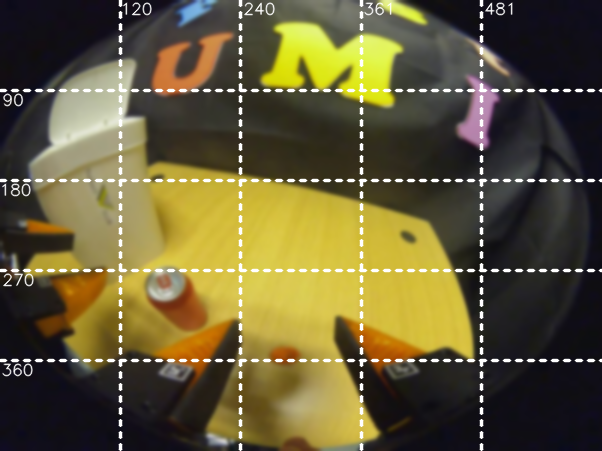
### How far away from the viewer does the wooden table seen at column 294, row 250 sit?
Roughly 15.3 inches.

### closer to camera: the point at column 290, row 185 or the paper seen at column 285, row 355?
The paper seen at column 285, row 355.

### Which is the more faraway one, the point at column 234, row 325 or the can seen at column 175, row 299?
The can seen at column 175, row 299.

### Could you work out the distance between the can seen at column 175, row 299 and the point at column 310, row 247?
Roughly 11.5 inches.

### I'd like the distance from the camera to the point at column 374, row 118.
Roughly 17.1 inches.

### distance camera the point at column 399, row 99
Roughly 15.0 inches.

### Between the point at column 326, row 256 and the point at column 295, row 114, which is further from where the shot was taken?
The point at column 295, row 114.

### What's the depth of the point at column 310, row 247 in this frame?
Roughly 16.1 inches.

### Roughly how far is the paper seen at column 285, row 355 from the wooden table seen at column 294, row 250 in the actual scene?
Roughly 8.9 inches.

